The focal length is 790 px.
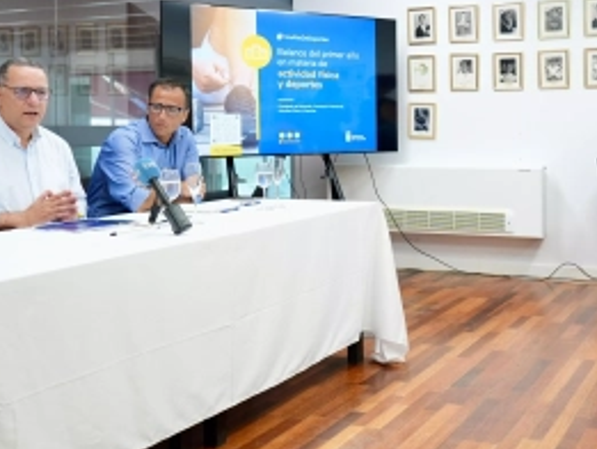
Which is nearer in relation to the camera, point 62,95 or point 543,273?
point 62,95

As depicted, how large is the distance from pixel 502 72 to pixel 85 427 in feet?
14.6

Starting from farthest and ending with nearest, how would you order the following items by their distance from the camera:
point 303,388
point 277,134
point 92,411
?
1. point 277,134
2. point 303,388
3. point 92,411

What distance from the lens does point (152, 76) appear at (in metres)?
5.60

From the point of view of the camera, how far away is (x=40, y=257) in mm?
2514

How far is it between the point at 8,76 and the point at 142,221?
85cm

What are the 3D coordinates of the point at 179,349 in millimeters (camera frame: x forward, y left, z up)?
(2806, 378, -411)

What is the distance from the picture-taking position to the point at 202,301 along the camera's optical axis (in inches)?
113

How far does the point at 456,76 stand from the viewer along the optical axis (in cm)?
619

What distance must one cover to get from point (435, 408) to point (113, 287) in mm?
1472

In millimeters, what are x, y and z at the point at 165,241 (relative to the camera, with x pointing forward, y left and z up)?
(2769, 422, -51)

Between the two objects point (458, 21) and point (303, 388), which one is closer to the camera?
point (303, 388)

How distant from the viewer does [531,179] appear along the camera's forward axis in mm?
5812

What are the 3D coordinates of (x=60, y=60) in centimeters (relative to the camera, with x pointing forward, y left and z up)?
(496, 136, 98)

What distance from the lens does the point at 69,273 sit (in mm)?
2402

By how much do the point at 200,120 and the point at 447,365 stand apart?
2610 millimetres

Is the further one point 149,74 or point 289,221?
point 149,74

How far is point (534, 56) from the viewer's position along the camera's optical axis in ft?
19.1

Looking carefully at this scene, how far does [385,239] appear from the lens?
384 cm

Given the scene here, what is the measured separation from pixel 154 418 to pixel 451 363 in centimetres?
169

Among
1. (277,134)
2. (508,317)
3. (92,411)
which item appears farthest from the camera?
(277,134)

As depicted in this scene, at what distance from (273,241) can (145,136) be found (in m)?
1.35

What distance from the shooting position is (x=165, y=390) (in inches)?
109
